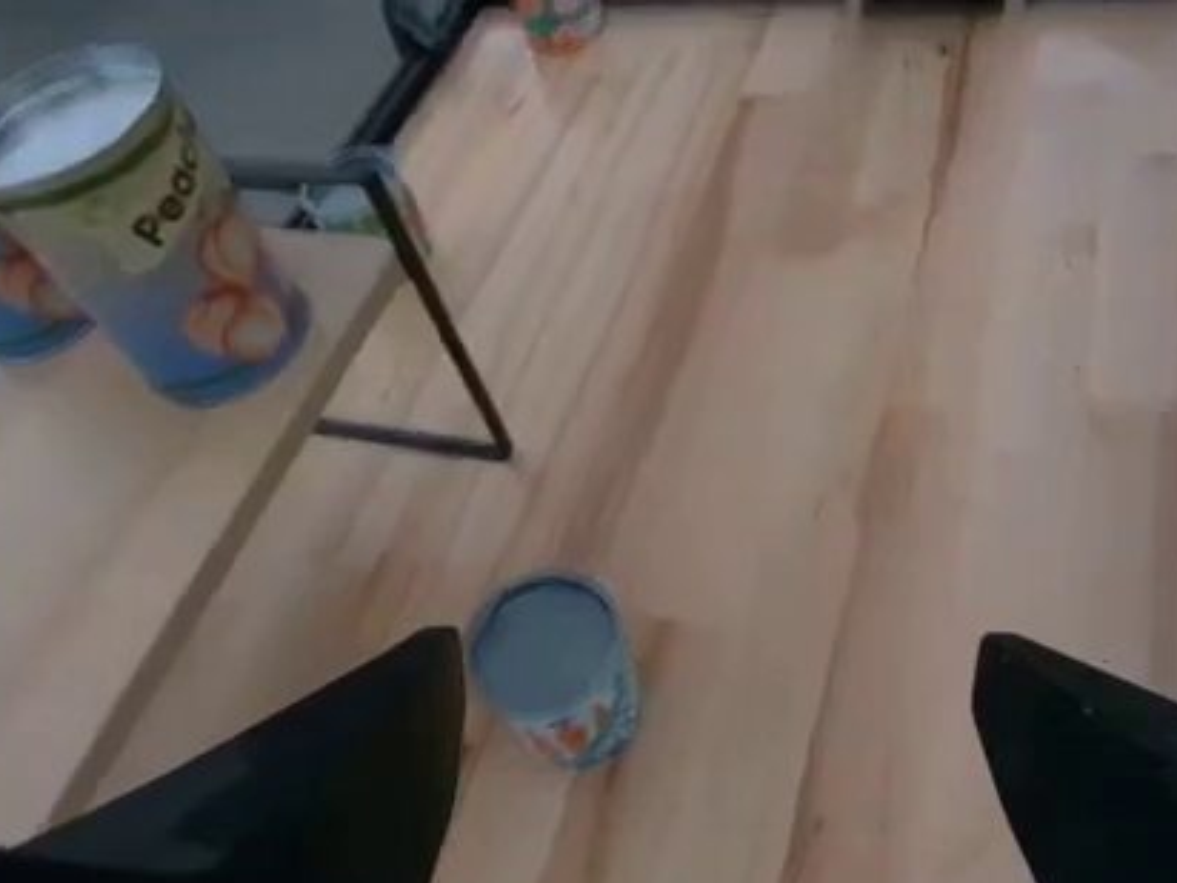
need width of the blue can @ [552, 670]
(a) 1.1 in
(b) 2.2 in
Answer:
b
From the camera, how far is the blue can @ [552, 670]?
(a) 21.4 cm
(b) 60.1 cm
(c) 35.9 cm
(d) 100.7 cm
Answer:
c
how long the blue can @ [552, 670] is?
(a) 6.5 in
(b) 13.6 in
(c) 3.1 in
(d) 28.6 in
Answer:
c
